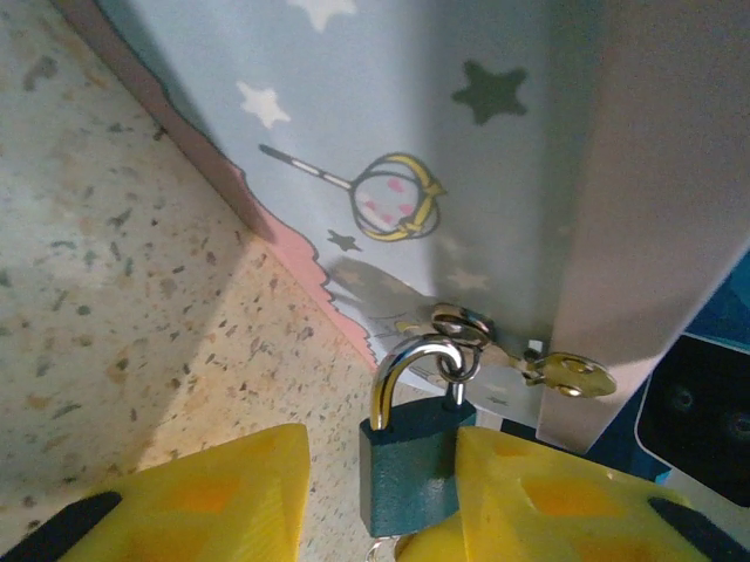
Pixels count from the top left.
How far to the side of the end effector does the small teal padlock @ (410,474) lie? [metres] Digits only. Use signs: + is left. -0.006
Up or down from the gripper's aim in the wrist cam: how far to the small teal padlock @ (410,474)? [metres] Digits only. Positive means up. -0.004
